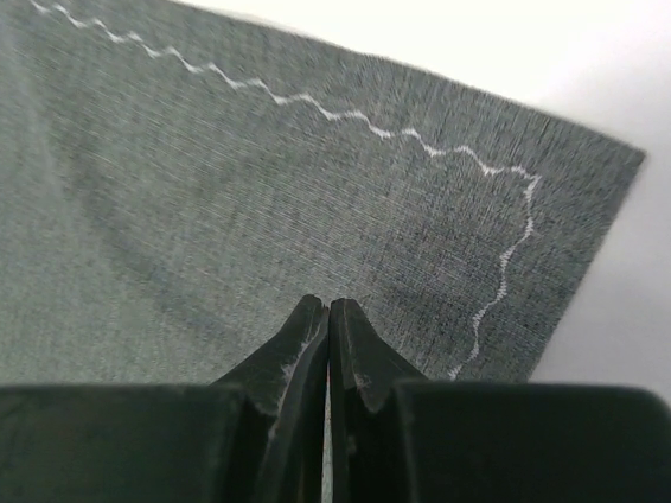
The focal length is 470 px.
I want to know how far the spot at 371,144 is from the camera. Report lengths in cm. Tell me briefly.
Somewhere near 16.3cm.
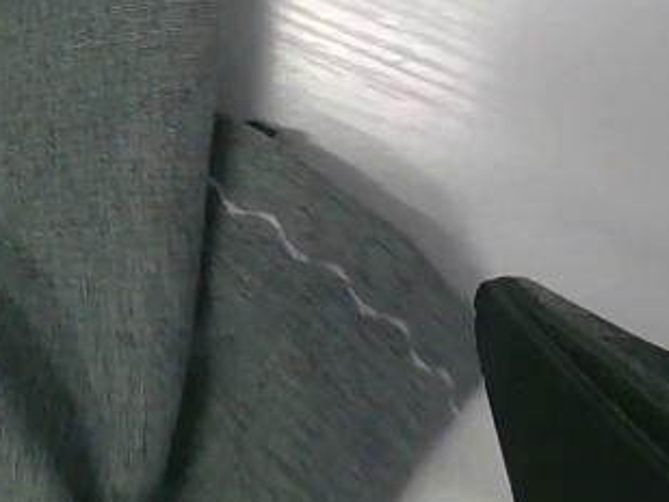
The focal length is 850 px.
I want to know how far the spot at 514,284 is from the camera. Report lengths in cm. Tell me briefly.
Somewhere near 13.8cm.
